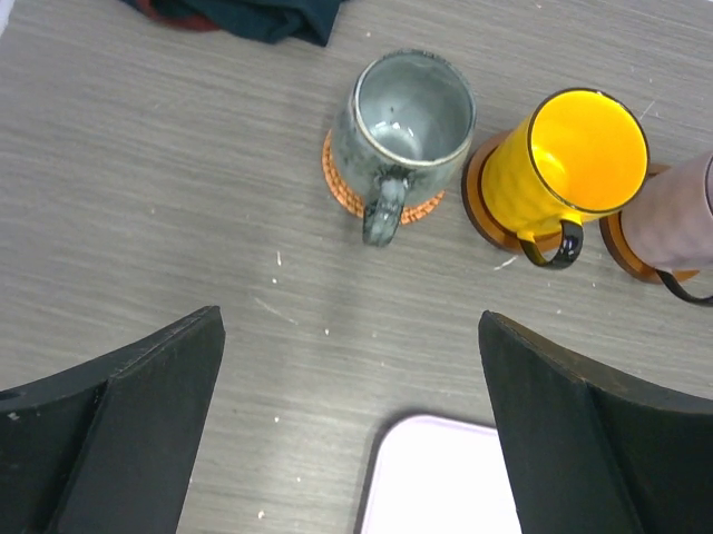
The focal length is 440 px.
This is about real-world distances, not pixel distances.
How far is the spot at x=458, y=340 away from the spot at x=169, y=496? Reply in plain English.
My estimate is 273 millimeters.
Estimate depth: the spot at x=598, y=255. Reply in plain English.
I'd say 380 millimeters.
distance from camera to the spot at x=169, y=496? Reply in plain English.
The spot at x=169, y=496 sits about 106 millimeters away.
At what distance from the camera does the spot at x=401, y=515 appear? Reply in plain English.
About 318 millimeters.
